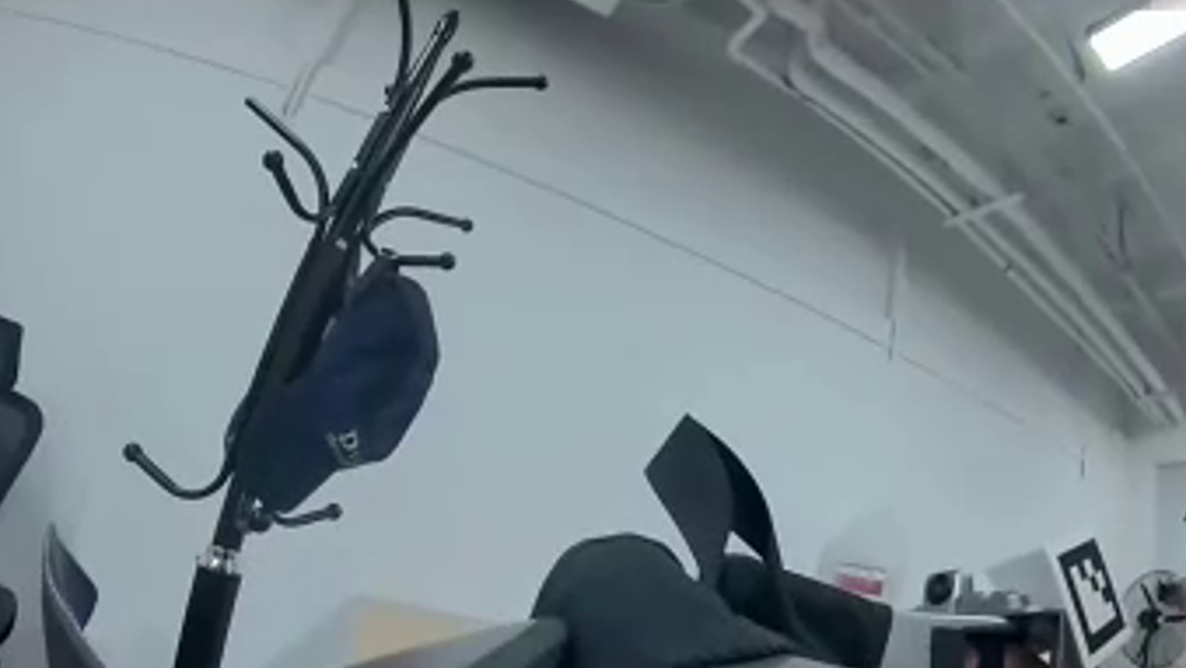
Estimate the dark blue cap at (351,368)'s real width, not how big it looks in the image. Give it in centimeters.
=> 12 cm
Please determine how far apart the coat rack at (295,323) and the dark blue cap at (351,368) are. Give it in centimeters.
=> 10 cm
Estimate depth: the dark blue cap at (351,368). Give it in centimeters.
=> 51 cm
